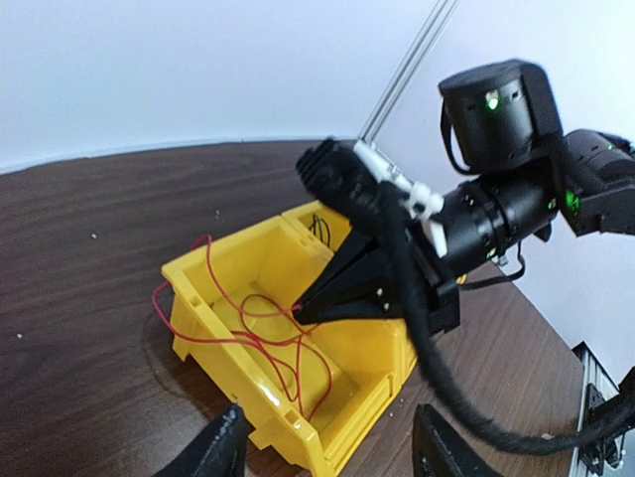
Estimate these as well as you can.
What's the range from the camera to the point at (502, 319)? A rough figure will do. Write numbers in words.
Answer:
forty-eight centimetres
Of the point at (308, 43) and the point at (366, 262), which lies nearer to the camera?
Answer:
the point at (366, 262)
Depth to the point at (112, 225), please. A rough figure will do. Write numbers in words.
Answer:
twenty-nine centimetres
Nearer to camera: the point at (554, 263), or the point at (177, 382)?
Answer:
the point at (177, 382)
